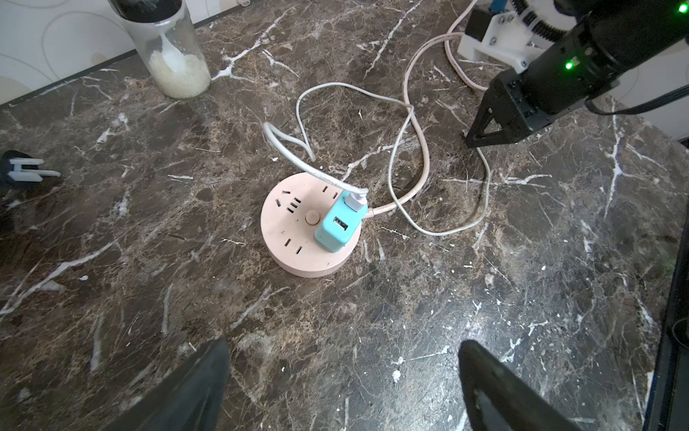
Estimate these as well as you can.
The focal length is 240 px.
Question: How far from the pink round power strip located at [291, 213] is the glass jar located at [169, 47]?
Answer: 21.6 centimetres

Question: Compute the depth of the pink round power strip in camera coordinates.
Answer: 24.1 centimetres

